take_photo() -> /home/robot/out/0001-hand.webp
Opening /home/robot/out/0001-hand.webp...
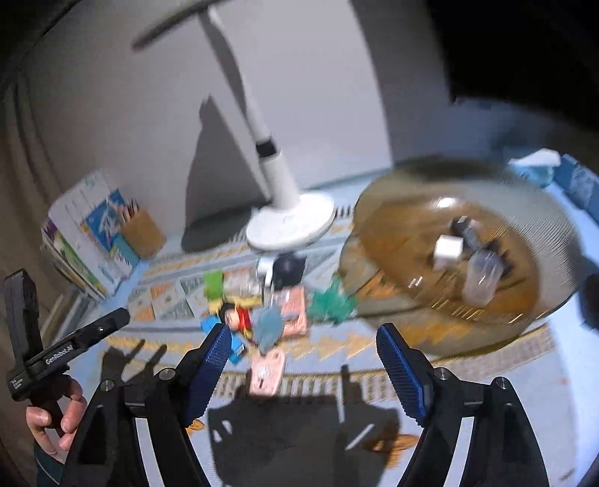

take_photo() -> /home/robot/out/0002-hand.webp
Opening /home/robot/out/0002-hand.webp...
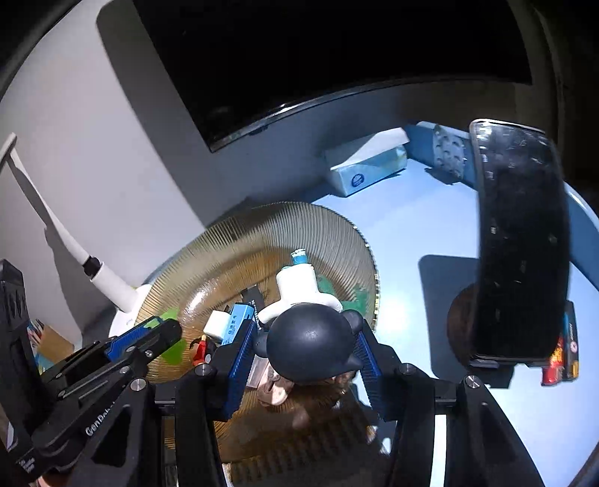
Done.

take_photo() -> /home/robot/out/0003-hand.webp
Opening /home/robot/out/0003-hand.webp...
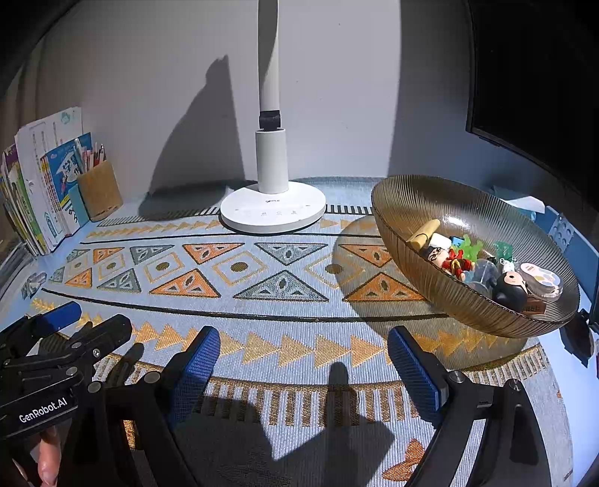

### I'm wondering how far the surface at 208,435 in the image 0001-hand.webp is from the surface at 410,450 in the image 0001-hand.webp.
18.4 cm

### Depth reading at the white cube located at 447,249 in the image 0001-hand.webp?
20.9 cm

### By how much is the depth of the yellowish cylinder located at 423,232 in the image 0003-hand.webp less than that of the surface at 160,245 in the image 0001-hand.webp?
29.3 cm

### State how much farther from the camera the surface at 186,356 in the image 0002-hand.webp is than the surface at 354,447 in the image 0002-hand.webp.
9.9 cm

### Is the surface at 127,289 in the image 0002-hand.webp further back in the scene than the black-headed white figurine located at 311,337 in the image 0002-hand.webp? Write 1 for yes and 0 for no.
1

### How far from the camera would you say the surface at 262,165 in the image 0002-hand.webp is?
36.4 cm

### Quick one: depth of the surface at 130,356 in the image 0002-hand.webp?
10.1 cm

